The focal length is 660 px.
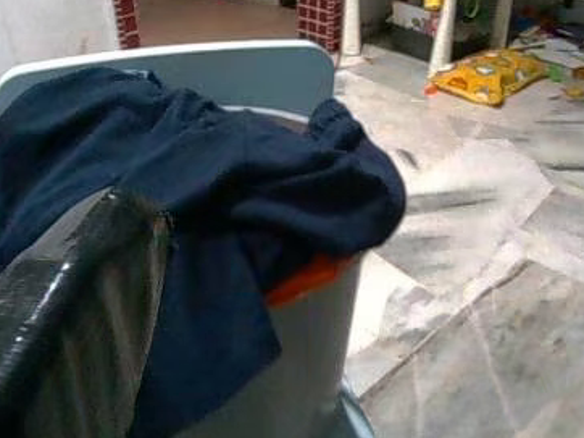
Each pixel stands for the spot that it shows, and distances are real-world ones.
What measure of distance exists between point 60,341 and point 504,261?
1.403m

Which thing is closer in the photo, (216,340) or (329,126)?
(216,340)

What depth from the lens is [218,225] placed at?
39.9 cm

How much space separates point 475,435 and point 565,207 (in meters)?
0.741

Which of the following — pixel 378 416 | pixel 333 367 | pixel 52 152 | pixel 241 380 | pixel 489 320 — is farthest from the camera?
pixel 489 320

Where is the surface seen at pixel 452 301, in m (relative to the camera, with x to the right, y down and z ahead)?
(0.313, 0.161, 1.279)

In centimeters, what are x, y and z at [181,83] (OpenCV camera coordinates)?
(-11.8, -14.4, 71.2)

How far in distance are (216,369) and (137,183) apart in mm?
126

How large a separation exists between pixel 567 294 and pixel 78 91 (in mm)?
1066

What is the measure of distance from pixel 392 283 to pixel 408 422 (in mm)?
342

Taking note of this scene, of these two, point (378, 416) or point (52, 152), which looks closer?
point (52, 152)

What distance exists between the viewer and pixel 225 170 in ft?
1.326

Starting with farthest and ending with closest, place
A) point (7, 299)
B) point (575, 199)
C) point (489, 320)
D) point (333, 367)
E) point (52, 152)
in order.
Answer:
point (575, 199)
point (489, 320)
point (333, 367)
point (52, 152)
point (7, 299)

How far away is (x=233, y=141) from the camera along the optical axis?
16.86 inches

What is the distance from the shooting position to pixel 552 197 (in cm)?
158.2

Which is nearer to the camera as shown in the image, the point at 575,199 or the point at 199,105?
the point at 199,105

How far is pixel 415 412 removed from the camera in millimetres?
1063

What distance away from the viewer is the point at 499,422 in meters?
1.039

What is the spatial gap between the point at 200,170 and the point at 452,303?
3.138ft

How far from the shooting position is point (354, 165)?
0.439 metres

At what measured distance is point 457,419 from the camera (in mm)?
1048

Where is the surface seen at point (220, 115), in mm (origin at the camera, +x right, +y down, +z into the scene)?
(-57, -82, 530)

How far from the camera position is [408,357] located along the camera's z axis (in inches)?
45.65
